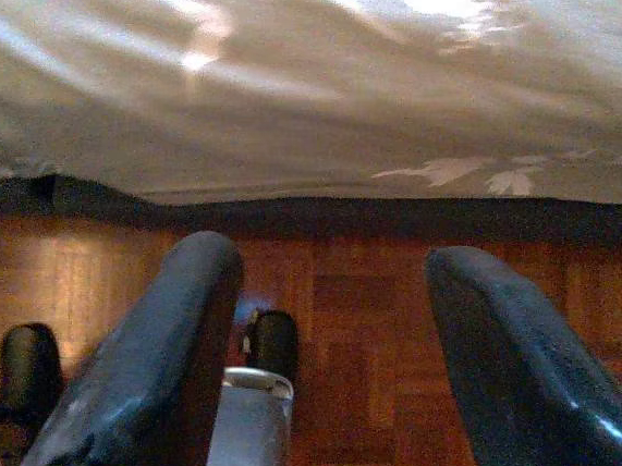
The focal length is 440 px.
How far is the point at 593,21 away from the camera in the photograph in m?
0.248

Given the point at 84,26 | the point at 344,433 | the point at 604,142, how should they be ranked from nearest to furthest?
the point at 84,26
the point at 604,142
the point at 344,433

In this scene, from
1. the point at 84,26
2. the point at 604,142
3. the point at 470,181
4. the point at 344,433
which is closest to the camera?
the point at 84,26

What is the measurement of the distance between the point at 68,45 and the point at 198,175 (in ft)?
0.395

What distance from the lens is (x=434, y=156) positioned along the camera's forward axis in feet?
1.070

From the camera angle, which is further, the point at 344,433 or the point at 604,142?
the point at 344,433

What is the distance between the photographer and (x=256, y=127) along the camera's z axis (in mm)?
277

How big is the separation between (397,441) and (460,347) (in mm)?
663

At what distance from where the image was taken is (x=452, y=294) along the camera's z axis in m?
0.089

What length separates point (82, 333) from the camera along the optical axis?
64.4 cm

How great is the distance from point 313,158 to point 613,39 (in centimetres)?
19.7

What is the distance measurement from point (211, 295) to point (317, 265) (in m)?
0.606

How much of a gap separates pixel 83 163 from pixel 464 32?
0.270 m

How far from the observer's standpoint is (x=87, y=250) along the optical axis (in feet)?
2.145

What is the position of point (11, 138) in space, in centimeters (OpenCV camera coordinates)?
(-19.2, -6.0, 27.9)

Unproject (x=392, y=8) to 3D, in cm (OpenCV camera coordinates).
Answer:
(4.6, -12.6, 24.1)

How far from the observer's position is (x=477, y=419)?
76 mm

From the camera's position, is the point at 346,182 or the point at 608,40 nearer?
the point at 608,40

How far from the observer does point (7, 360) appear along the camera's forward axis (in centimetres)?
60.4

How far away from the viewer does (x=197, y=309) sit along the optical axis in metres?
0.068

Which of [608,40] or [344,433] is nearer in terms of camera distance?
[608,40]

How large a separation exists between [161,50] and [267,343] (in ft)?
1.523

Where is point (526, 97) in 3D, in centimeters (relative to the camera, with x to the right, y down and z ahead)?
(13.5, -8.5, 26.8)
